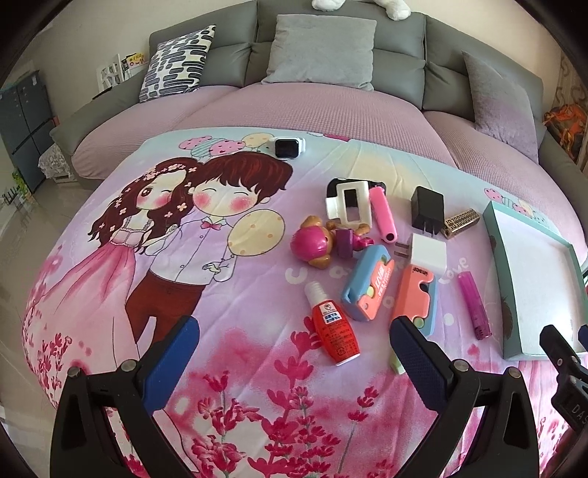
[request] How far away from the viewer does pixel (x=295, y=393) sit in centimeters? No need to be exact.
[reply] The camera sees pixel (x=295, y=393) at a depth of 15cm.
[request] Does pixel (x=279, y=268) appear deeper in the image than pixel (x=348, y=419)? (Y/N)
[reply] Y
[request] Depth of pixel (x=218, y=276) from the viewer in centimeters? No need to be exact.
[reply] The camera sees pixel (x=218, y=276) at a depth of 21cm.
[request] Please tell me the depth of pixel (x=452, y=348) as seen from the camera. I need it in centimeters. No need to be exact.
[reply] Pixel (x=452, y=348) sits 17cm from the camera.
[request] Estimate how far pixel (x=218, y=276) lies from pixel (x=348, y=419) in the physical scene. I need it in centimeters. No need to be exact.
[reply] Straight-line distance, pixel (x=348, y=419) to pixel (x=218, y=276): 18cm.
